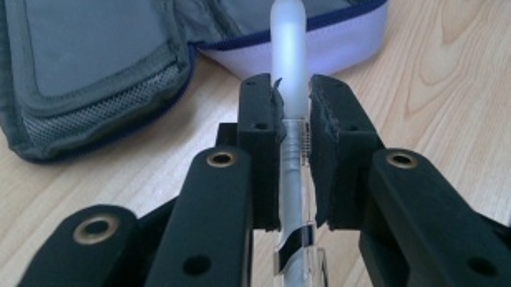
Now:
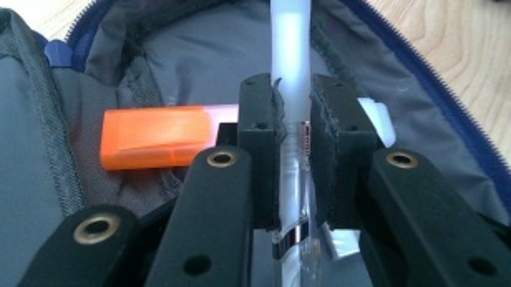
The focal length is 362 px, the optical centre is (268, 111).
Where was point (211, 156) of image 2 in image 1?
on the gripper
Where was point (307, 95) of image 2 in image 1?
moved
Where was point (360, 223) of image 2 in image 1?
on the gripper
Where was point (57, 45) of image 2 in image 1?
out of view
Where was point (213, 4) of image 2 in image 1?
out of view
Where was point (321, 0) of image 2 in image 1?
out of view
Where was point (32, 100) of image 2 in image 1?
out of view
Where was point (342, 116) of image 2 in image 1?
on the gripper
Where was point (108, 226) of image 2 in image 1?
on the gripper
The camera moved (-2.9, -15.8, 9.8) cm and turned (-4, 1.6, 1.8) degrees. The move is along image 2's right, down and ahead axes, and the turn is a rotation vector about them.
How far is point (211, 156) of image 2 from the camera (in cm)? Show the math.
In image 1: it moves with the camera, so can't triangulate
Estimated depth ≈ 7.7 cm
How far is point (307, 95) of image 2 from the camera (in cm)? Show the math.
In image 1: it moved, so can't triangulate
Estimated depth ≈ 10.3 cm
